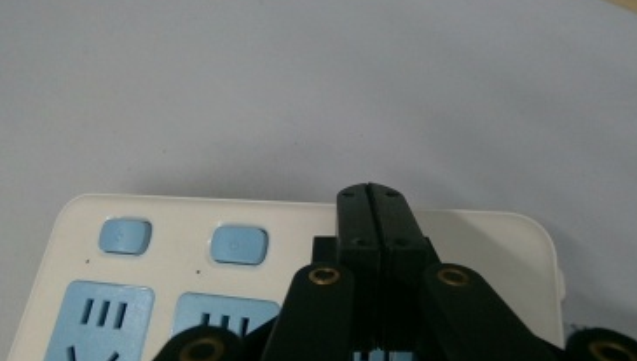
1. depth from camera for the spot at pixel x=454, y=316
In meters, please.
The spot at pixel x=454, y=316 lies at roughly 0.059 meters from the camera.
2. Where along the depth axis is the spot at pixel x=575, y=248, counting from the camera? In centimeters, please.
The spot at pixel x=575, y=248 sits 12.5 centimeters from the camera.
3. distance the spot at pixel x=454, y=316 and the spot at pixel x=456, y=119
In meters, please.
The real-world distance between the spot at pixel x=454, y=316 and the spot at pixel x=456, y=119 is approximately 0.106 meters.
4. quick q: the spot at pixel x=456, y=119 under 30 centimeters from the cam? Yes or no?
Yes.
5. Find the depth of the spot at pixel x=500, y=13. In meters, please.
From the viewpoint of this photo, the spot at pixel x=500, y=13 is 0.160 meters away.
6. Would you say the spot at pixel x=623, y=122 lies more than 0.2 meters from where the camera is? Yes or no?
No.
